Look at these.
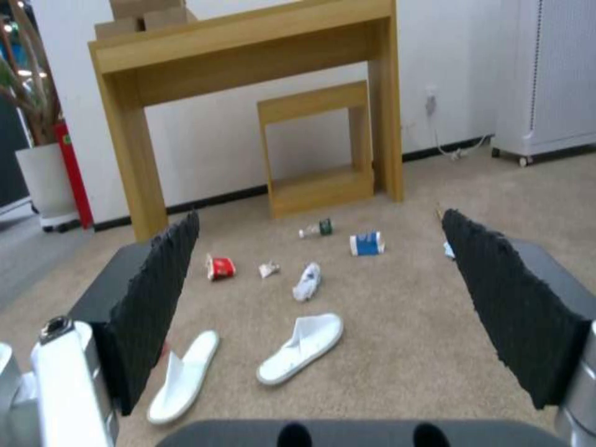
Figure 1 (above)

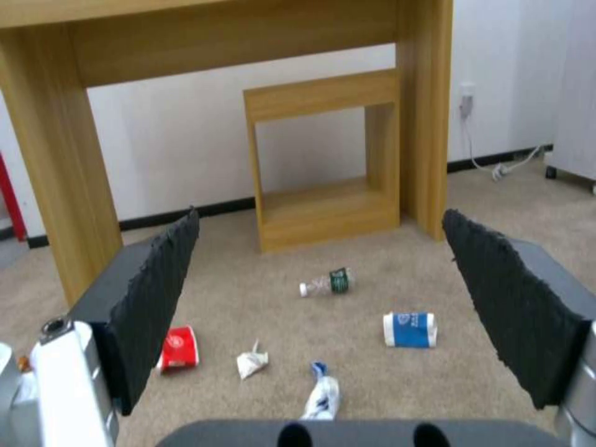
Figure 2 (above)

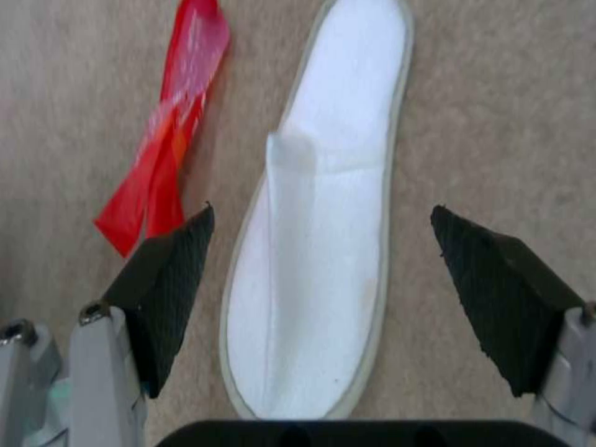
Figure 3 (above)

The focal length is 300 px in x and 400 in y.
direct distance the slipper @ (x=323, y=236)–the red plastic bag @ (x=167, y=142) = 0.14m
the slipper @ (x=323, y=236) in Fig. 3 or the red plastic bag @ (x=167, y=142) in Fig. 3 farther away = the red plastic bag
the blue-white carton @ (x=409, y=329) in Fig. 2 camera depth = 0.70m
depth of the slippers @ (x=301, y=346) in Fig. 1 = 0.77m
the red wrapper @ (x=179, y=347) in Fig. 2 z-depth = 0.75m
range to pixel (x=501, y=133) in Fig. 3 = 0.20m
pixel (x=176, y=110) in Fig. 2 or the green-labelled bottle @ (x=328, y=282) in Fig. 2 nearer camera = the green-labelled bottle @ (x=328, y=282) in Fig. 2
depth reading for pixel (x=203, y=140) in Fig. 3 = 0.26m
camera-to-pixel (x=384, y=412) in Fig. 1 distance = 0.61m
